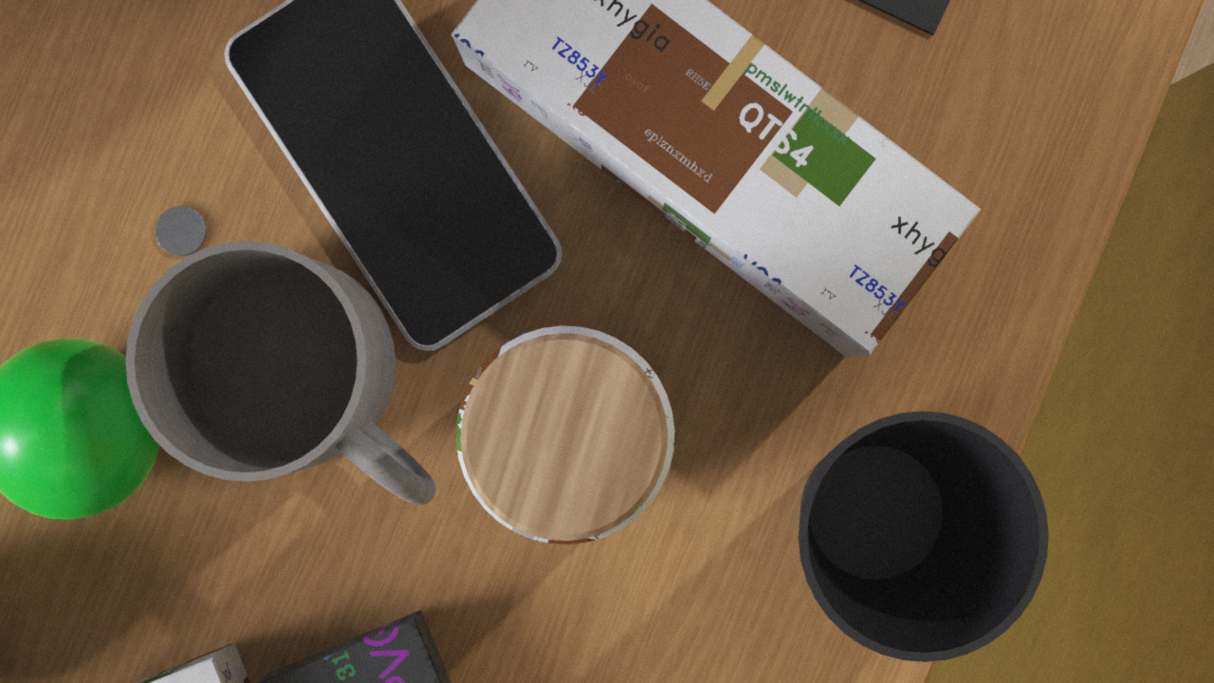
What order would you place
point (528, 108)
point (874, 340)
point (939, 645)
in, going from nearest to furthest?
point (939, 645) < point (874, 340) < point (528, 108)

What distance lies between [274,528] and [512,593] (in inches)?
3.75

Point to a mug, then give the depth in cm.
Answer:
(266, 368), 71.1 cm

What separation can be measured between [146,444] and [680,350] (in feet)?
0.667

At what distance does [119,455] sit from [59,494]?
2.5 centimetres

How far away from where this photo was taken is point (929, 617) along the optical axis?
0.645 meters

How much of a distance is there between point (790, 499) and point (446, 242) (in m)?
0.165

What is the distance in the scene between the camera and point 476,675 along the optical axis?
71.3cm

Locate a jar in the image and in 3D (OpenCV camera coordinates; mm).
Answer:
[565,434], at (-13, 29, 570)

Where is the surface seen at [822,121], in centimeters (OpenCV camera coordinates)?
(7.6, -7.7, 65.0)

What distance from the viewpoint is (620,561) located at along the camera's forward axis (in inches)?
28.11

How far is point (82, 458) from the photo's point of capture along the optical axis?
2.140 feet

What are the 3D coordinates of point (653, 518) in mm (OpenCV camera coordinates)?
(18, 68, 714)

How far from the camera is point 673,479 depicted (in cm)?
71.5

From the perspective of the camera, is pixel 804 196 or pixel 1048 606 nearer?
pixel 804 196

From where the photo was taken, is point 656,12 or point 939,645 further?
point 656,12

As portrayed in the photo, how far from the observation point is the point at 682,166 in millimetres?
650

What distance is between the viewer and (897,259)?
2.130ft

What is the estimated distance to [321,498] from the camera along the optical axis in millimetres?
715
